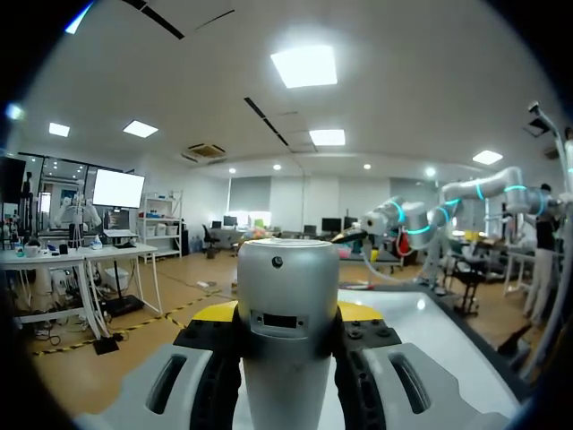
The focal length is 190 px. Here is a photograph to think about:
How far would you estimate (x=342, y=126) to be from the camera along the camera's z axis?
2786 mm

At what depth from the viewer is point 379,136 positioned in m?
2.925

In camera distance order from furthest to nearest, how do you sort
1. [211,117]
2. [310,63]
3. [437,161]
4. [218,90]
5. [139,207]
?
[437,161] > [211,117] > [218,90] > [139,207] > [310,63]

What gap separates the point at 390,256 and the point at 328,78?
6.518ft

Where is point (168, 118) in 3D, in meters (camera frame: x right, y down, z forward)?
(-1.966, -1.658, 2.248)

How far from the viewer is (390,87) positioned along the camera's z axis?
159.1 centimetres

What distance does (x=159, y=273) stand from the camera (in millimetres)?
2749

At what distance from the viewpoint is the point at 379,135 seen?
288.2 cm

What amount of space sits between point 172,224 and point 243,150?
104.98 inches

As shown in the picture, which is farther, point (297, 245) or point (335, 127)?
point (335, 127)

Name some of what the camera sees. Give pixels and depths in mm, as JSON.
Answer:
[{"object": "probe", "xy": [286, 340], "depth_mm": 72}]

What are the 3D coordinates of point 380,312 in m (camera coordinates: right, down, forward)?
(0.301, 0.303, 0.533)

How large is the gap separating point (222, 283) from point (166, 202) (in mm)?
2990

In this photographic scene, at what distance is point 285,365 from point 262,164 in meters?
4.932

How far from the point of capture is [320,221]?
5.077 meters

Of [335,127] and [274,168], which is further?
[274,168]

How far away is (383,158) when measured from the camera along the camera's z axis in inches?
145.83

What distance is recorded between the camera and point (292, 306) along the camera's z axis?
7.3 centimetres
